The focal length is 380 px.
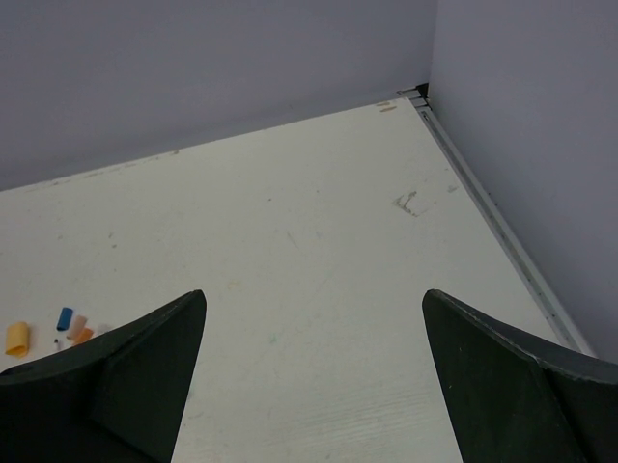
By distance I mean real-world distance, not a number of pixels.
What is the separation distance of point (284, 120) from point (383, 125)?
195 mm

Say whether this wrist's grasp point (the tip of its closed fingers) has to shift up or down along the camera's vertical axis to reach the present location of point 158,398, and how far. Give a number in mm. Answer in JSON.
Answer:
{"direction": "down", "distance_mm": 27}

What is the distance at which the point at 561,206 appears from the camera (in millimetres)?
435

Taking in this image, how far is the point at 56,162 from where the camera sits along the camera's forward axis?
72.0 centimetres

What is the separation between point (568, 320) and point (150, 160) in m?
0.695

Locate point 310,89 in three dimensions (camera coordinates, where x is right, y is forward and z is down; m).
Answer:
(-0.012, 0.711, -0.279)

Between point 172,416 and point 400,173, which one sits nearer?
point 172,416

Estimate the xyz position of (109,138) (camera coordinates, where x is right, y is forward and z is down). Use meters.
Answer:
(-0.388, 0.705, -0.186)

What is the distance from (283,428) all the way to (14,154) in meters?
0.699

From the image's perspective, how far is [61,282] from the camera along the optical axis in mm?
547

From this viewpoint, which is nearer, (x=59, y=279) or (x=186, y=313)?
(x=186, y=313)

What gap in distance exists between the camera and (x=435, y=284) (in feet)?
1.530

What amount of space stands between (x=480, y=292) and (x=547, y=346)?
38.7 cm

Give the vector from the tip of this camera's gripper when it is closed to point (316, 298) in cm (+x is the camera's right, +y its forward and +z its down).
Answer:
(0.1, 32.6, 5.8)

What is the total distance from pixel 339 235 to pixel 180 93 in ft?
1.299

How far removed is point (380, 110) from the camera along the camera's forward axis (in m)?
0.699

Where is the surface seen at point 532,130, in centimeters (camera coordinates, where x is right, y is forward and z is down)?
(26.3, 45.9, -13.0)

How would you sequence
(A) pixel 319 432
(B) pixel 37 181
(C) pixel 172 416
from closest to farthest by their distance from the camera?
1. (C) pixel 172 416
2. (A) pixel 319 432
3. (B) pixel 37 181

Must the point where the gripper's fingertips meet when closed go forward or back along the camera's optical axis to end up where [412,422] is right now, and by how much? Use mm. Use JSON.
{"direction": "forward", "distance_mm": 226}

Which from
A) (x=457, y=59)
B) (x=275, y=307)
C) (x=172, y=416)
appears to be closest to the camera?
(x=172, y=416)

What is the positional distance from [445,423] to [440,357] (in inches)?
11.50

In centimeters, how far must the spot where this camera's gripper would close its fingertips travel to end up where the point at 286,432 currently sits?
29.8

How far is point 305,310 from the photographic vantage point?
1.534 feet

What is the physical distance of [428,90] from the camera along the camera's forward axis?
755mm

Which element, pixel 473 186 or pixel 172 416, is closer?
pixel 172 416

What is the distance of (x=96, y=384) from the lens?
0.076m

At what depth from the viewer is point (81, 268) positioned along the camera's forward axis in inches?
21.98
